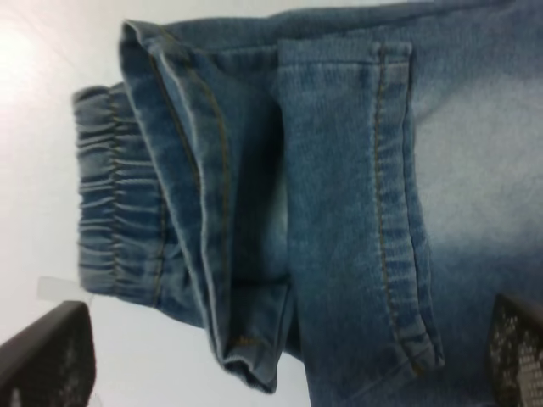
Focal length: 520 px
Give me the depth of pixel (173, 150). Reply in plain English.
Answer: The camera depth at pixel (173, 150) is 23.6 cm.
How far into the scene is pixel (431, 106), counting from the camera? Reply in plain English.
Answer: The estimated depth of pixel (431, 106) from the camera is 27.4 cm.
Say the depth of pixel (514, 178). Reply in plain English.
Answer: From where the picture was taken, pixel (514, 178) is about 28.4 cm away.
